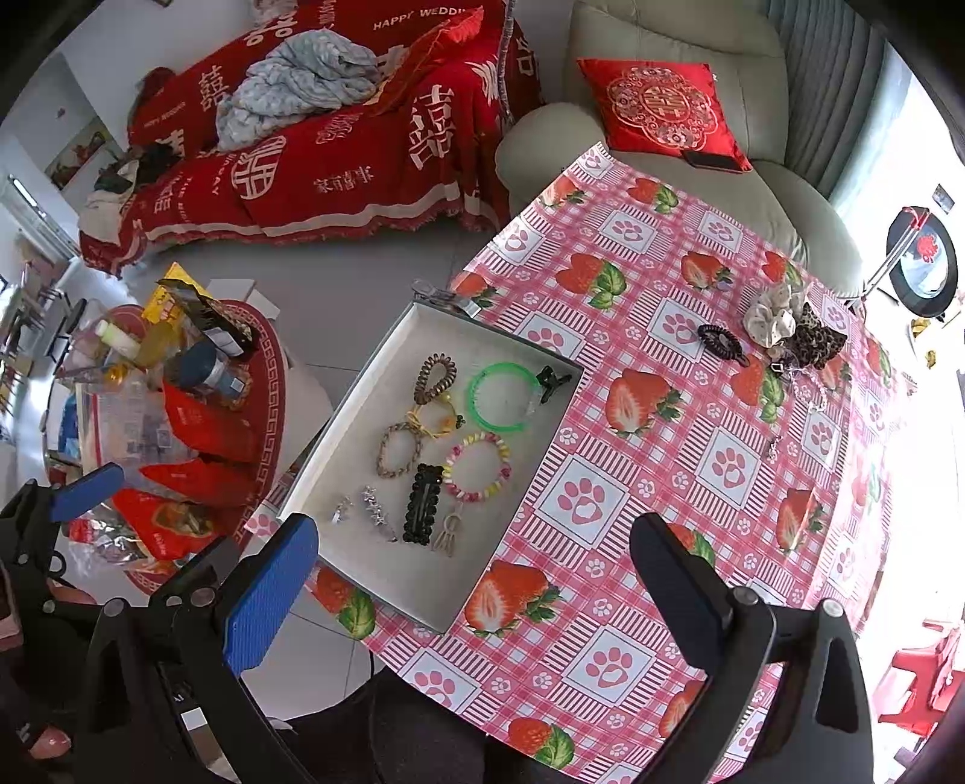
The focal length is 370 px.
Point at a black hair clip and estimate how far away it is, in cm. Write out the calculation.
Pixel: (423, 499)
Endpoints: (415, 543), (430, 465)
Apparent span = sqrt((430 - 415)^2 + (543 - 465)^2) = 79 px
Actual span: about 7.9 cm
Distance from the camera = focal length * actual span / apparent span = 370 * 7.9 / 79 = 37.0 cm
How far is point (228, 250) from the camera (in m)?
1.376
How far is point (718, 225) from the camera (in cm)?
45.4
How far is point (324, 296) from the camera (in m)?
1.182
